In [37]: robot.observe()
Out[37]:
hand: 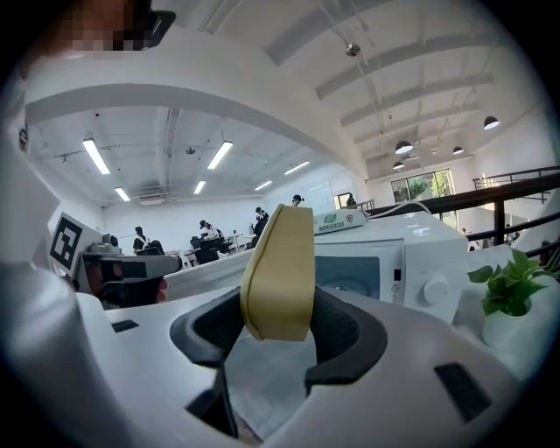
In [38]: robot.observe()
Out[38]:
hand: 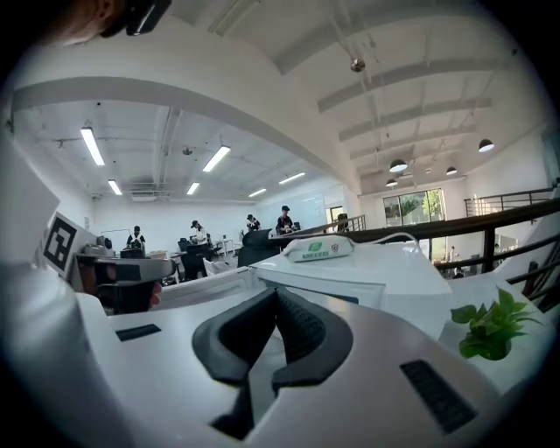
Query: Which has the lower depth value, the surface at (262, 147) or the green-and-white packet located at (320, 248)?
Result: Of the surface at (262, 147) and the green-and-white packet located at (320, 248), the one in front from the camera's view is the green-and-white packet located at (320, 248).
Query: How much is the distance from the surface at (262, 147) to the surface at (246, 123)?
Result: Straight-line distance, the surface at (262, 147) to the surface at (246, 123): 3.160 metres.
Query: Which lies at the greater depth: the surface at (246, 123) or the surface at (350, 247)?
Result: Comparing how far the surface at (246, 123) and the surface at (350, 247) are from the camera, the farther is the surface at (246, 123).
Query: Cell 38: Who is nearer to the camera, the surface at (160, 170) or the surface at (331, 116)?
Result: From the camera's viewpoint, the closer of the surface at (160, 170) and the surface at (331, 116) is the surface at (331, 116).
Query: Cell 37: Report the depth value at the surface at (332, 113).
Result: The camera sees the surface at (332, 113) at a depth of 3.012 metres.
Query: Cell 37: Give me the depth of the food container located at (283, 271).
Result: The camera sees the food container located at (283, 271) at a depth of 0.084 metres.
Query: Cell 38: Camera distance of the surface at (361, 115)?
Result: The surface at (361, 115) lies at roughly 2.668 metres from the camera.
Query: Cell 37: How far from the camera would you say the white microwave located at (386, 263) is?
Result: The camera depth at the white microwave located at (386, 263) is 0.186 metres.
